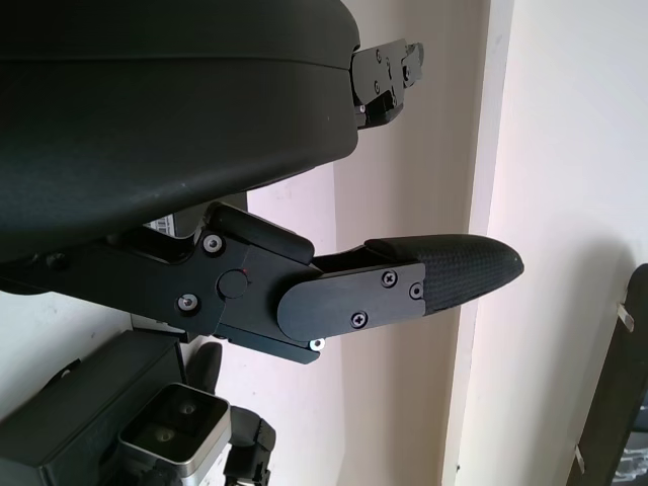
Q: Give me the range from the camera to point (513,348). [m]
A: 0.237 m or so.
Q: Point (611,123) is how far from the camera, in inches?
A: 7.3 in from the camera.
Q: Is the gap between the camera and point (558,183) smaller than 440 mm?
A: Yes.
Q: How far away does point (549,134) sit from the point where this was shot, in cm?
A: About 19.5 cm from the camera.
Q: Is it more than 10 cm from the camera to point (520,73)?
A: Yes.
